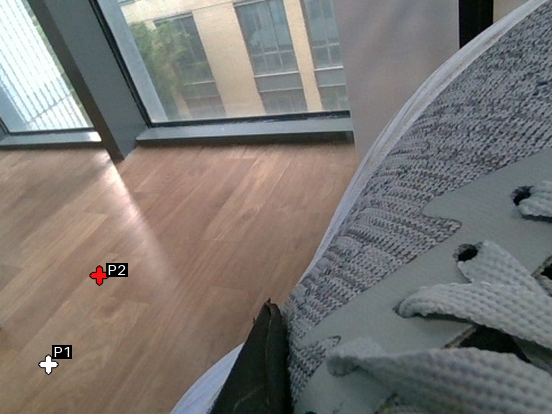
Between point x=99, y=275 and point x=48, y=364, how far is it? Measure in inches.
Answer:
9.6 in.
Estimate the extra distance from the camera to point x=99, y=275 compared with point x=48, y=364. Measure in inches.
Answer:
7.6 in.
